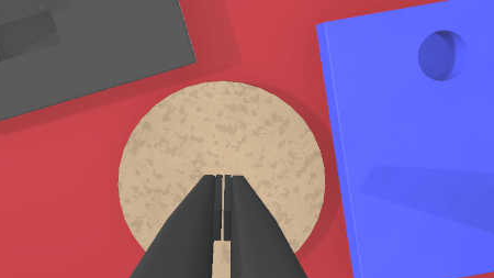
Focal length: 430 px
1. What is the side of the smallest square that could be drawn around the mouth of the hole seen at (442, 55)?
~21 mm
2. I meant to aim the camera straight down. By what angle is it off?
~11°
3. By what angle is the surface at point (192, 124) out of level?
~0°
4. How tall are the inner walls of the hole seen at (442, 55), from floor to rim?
~13 mm
